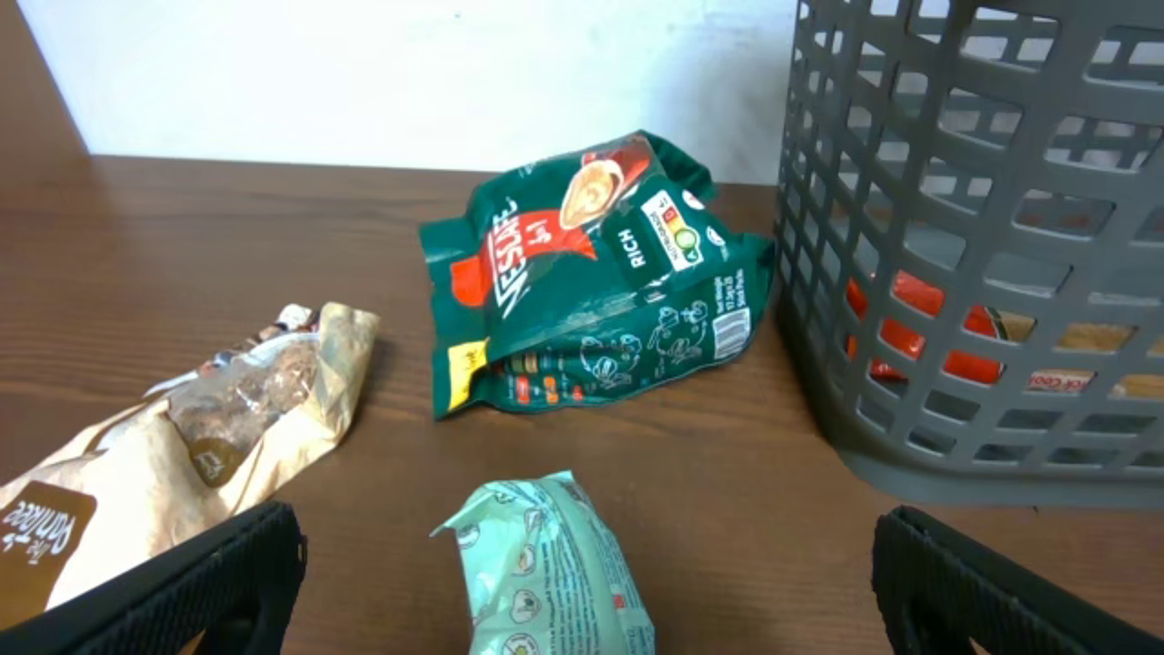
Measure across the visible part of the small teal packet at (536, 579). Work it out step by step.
Physical size: about 6.0 cm
Endpoints: (470, 599), (622, 553)
Size in pixels = sqrt((622 - 470)^2 + (599 - 553)^2) = 159 px
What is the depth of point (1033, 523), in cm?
28.4
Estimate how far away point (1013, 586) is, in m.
0.07
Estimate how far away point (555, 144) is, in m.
0.59
